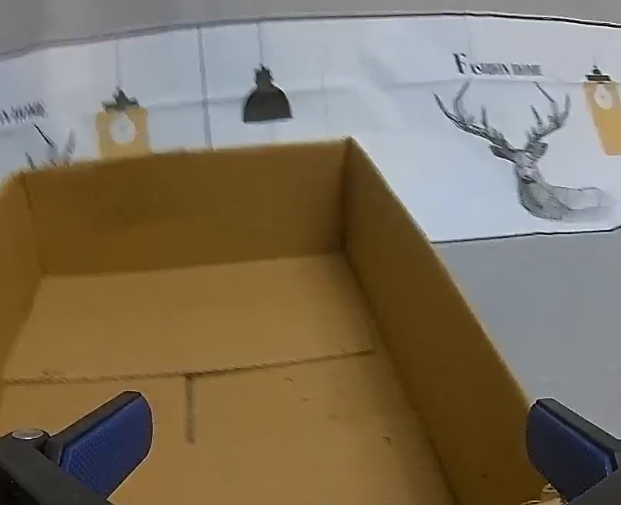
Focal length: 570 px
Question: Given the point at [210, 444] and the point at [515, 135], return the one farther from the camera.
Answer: The point at [515, 135].

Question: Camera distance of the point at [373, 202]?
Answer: Approximately 394 mm.

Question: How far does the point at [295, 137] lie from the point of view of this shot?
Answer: Approximately 652 mm.

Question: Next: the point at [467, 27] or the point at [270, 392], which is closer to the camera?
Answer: The point at [270, 392].

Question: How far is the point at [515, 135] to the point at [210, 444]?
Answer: Approximately 528 mm.

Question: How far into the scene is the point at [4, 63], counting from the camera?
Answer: Approximately 593 mm.

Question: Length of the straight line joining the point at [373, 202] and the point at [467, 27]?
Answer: Approximately 404 mm.

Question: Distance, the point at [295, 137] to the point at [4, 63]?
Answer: Approximately 368 mm.

